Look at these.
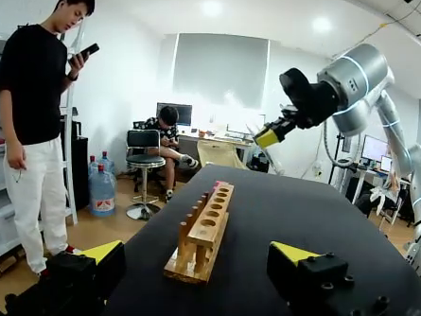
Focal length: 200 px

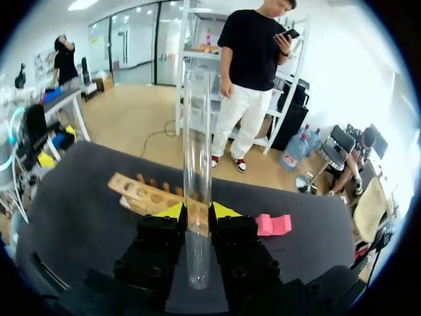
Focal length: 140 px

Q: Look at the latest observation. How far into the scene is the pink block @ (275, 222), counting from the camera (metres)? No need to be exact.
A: 0.3
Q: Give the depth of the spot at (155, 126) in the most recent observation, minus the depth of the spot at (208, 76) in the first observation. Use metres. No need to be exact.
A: -1.1
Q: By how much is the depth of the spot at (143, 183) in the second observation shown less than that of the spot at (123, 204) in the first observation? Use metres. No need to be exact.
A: 1.7
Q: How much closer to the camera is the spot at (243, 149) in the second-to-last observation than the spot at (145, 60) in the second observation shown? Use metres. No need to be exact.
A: 0.4
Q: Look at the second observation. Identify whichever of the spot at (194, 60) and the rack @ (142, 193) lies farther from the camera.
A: spot at (194, 60)
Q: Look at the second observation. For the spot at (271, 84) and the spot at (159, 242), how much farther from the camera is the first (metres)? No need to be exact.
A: 0.7
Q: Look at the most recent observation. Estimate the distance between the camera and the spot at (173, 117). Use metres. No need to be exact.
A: 2.0
